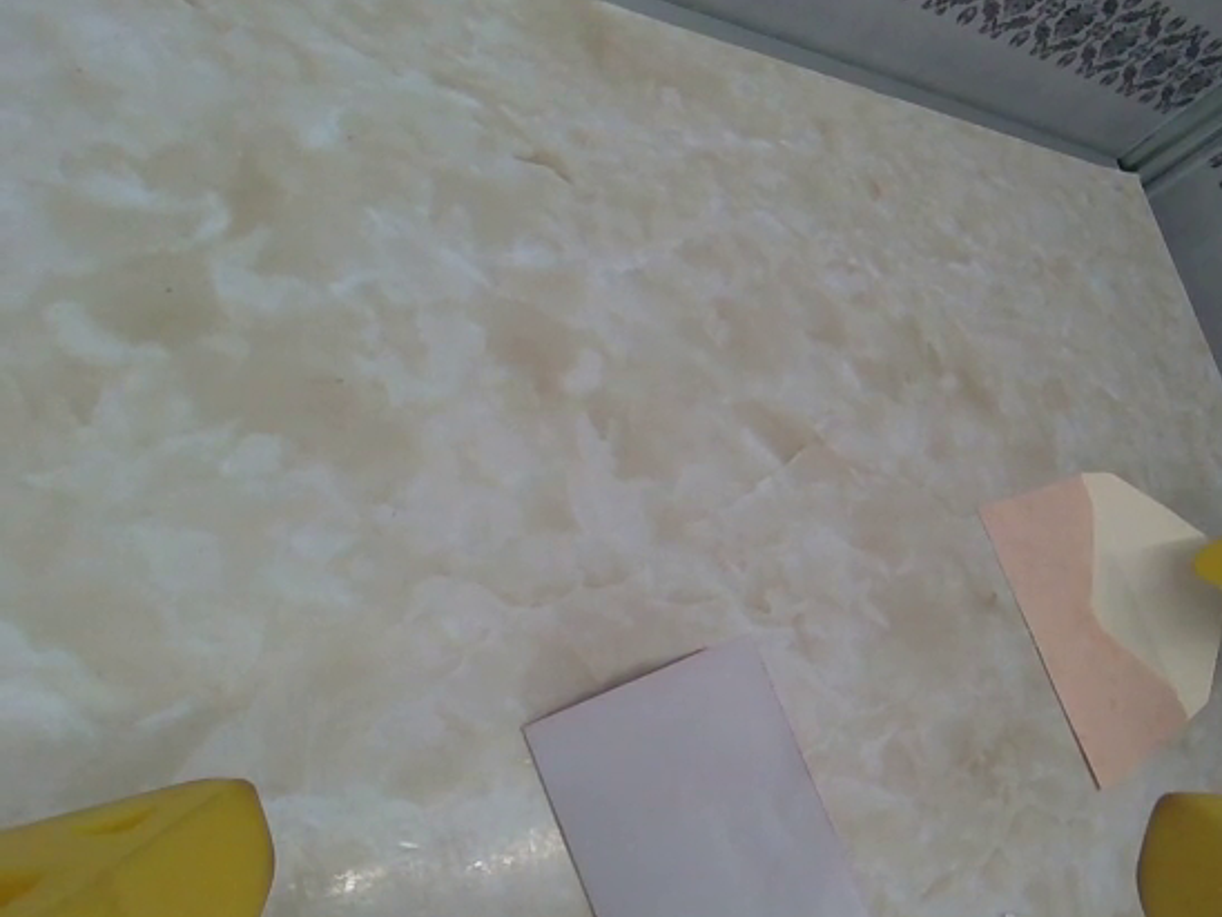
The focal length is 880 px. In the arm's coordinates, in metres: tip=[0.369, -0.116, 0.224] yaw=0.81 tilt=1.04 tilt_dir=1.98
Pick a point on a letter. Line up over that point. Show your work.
Letter: at (701, 864)
Going straight down, the gripper lands at: (305, 898)
Gap right in the image ≈ 0.133 m
Gap up in the image ≈ 0.016 m
Image right, in the arm's axes = (cos(yaw), sin(yaw)) = (cos(0.81), sin(0.81)) = (0.689, 0.724)
Image up, in the arm's axes = (-sin(yaw), cos(yaw)) = (-0.724, 0.689)
Move = gap right × image right + gap up × image up = 0.133 × (0.689, 0.724) + 0.016 × (-0.724, 0.689) = (0.080, 0.107) m
Target = tip + move = (0.369, -0.116) + (0.080, 0.107) = (0.449, -0.009) m
Length of the move = √(0.080² + 0.107²) = 0.134 m
Already lined up (within 0.02 m)? 0.134 ≥ 0.02, so no
